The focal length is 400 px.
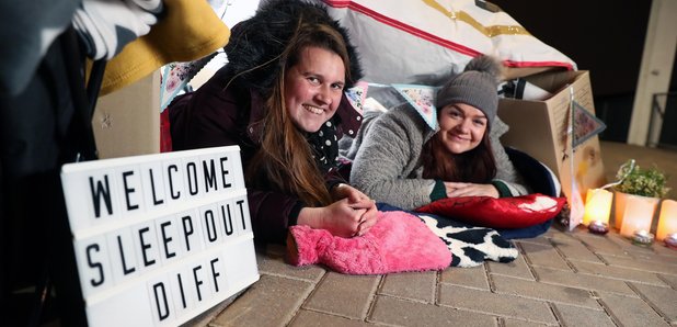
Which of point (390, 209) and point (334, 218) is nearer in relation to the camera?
point (334, 218)

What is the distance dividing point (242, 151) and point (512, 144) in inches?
56.3

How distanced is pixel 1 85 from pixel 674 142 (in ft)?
22.6

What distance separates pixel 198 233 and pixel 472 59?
57.9 inches

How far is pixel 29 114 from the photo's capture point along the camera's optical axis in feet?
1.50

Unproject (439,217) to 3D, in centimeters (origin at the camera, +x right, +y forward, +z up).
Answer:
(37, 148, -20)

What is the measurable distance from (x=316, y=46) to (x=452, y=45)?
2.48 ft

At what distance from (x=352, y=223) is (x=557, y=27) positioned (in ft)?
17.1

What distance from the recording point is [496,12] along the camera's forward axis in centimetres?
199

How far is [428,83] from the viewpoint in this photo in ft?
6.17

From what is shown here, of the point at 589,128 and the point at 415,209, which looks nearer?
the point at 415,209

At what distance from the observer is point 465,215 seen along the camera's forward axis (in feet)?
4.76

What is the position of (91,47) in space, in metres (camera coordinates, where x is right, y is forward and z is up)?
(-0.30, 0.49, 0.14)

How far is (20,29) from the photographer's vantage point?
1.14ft

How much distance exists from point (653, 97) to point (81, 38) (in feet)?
23.2

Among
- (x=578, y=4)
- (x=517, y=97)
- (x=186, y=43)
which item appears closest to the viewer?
(x=186, y=43)

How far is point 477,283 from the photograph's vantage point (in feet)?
3.47

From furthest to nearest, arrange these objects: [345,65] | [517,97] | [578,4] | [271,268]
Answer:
[578,4] > [517,97] > [345,65] > [271,268]

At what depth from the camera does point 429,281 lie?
1043mm

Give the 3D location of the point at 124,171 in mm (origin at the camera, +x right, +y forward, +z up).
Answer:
(-329, 615, -13)

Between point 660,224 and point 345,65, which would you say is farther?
point 660,224

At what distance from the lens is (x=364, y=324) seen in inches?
32.1

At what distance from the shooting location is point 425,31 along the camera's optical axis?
1658 mm
